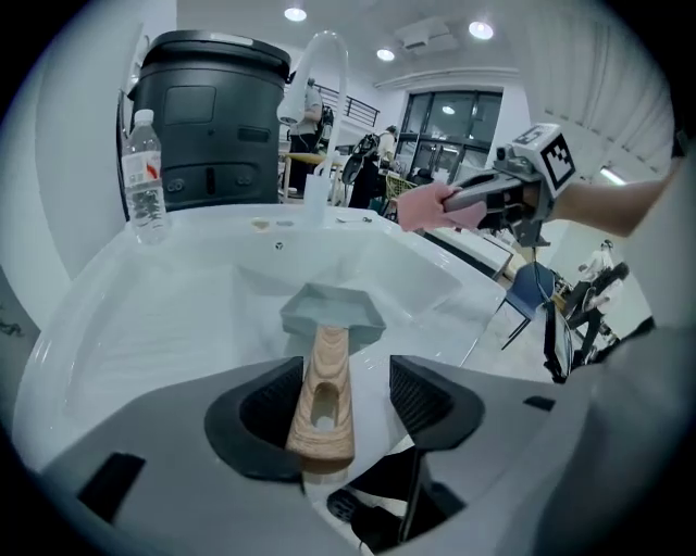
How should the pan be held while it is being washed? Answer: Grip its handle firmly and keep it steady.
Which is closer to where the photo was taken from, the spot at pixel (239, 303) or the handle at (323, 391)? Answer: The handle at (323, 391) is nearer the lens.
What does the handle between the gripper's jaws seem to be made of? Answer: It seems to be made of wood, or something with a wood-grain finish.
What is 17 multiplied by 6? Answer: 17 multiplied by 6 is 102.
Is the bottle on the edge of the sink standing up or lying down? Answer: The bottle is standing upright.
